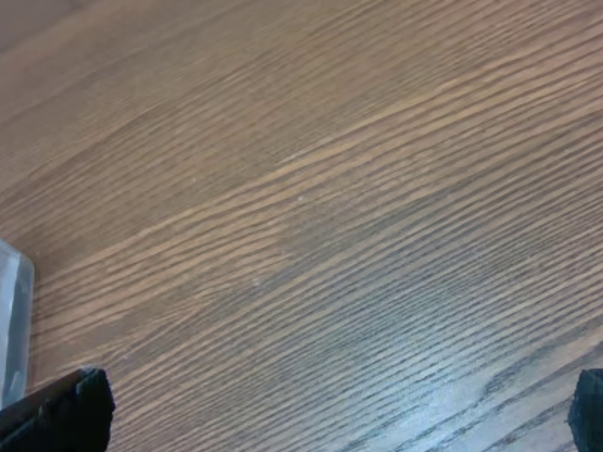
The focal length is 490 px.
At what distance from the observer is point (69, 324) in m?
0.286

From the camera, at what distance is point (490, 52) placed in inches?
11.34

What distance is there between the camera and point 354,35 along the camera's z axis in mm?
346

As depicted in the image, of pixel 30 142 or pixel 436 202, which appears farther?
pixel 30 142

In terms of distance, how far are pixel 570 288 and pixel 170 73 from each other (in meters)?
0.339

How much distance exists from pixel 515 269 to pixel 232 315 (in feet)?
0.455

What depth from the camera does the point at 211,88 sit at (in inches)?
14.61

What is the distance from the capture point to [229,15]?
42.5 cm

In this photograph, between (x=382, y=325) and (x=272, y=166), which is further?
(x=272, y=166)

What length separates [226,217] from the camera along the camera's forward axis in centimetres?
29.0

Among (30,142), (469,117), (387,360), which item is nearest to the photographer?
(387,360)

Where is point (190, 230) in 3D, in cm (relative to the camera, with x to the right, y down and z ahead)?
(-6.6, 0.3, 29.4)

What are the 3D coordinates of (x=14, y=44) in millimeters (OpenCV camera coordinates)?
(-319, -203, 555)

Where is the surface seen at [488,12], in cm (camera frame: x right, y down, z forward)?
(12.4, -14.1, 30.9)

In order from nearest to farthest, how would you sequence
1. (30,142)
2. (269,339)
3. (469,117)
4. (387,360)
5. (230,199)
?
1. (387,360)
2. (269,339)
3. (469,117)
4. (230,199)
5. (30,142)

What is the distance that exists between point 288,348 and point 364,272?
0.051 metres

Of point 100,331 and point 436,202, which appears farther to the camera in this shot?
point 100,331

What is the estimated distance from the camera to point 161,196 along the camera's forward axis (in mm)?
321

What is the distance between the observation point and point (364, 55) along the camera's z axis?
329 millimetres

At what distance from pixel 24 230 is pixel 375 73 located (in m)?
0.267

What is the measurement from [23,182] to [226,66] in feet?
0.597

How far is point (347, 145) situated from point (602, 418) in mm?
223

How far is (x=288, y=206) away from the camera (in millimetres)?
277
